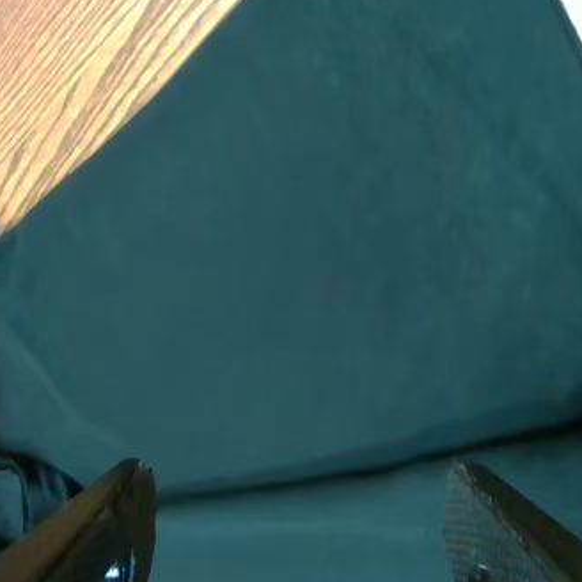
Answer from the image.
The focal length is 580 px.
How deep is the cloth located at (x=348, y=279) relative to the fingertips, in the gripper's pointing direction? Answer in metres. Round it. 0.16m
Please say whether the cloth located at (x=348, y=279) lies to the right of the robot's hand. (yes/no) yes
